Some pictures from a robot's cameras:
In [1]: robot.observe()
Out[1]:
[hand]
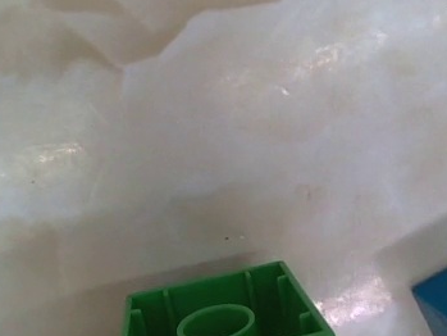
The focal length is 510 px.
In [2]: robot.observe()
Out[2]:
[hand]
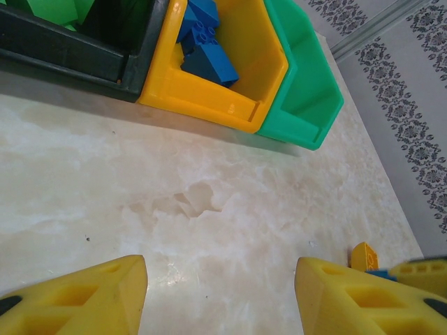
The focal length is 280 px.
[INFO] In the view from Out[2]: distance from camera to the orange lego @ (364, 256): 13.0 inches
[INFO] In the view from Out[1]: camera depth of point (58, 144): 3.9 inches
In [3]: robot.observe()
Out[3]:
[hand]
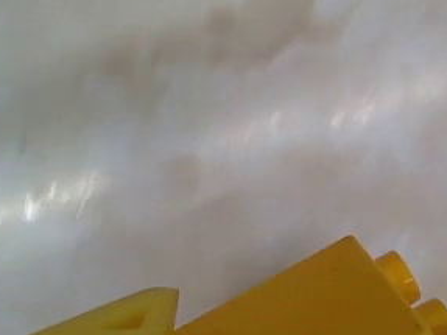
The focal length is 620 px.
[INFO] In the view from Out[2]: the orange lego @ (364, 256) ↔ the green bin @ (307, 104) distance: 7.8 inches
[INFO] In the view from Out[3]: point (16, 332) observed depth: 7.8 inches
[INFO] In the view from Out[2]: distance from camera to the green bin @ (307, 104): 13.7 inches
